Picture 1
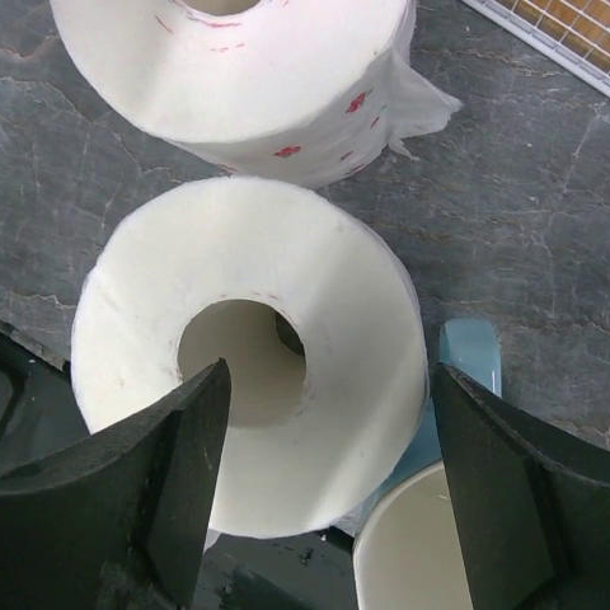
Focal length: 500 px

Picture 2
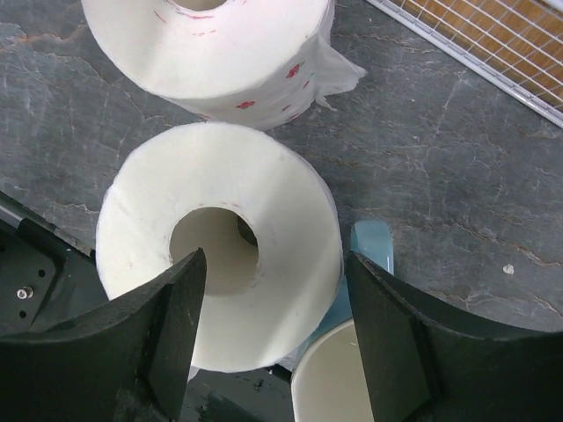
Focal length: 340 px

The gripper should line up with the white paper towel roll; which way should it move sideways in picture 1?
left

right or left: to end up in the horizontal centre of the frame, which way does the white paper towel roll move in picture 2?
right

